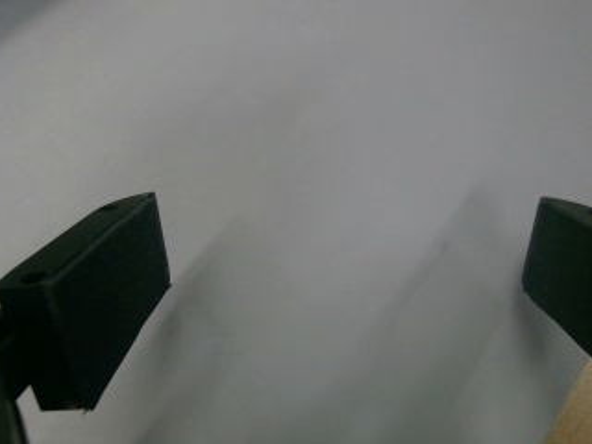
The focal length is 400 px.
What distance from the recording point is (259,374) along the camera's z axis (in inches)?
3.97

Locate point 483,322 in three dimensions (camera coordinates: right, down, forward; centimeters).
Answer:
(4.9, 2.6, 10.2)

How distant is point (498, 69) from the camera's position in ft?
0.43

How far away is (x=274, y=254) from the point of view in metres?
0.11

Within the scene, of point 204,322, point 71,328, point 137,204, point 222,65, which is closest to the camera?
point 71,328

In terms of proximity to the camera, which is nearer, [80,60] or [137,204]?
[137,204]

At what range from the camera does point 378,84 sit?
0.13 m

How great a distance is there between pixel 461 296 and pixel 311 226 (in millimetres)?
45

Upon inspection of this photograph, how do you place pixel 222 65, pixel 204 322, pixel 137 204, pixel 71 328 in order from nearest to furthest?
pixel 71 328
pixel 137 204
pixel 204 322
pixel 222 65

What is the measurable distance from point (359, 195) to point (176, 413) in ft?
0.25

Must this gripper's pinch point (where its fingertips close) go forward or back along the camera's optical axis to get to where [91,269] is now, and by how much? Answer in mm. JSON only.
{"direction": "back", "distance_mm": 43}

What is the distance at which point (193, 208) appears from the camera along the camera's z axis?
0.12 metres

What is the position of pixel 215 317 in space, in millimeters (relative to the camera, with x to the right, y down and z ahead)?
(-21, 25, 107)

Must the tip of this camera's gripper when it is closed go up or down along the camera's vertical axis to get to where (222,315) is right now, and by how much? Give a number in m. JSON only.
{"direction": "down", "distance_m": 0.023}

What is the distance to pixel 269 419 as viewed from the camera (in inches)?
3.81

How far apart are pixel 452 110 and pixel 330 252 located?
0.205ft

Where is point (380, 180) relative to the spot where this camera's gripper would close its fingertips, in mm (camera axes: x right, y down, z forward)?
(9, -14, 8)

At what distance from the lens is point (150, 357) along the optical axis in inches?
4.12

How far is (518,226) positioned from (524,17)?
82 mm

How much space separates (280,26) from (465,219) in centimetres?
9.3

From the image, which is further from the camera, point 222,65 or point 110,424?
point 222,65

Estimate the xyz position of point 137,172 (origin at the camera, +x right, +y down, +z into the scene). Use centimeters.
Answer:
(-4.8, -1.5, 12.6)

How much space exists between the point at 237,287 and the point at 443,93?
0.09 meters

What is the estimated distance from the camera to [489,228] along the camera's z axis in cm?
11.1

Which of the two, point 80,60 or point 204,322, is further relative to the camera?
point 80,60

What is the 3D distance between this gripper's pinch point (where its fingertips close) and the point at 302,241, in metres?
0.01

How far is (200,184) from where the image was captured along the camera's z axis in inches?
4.83
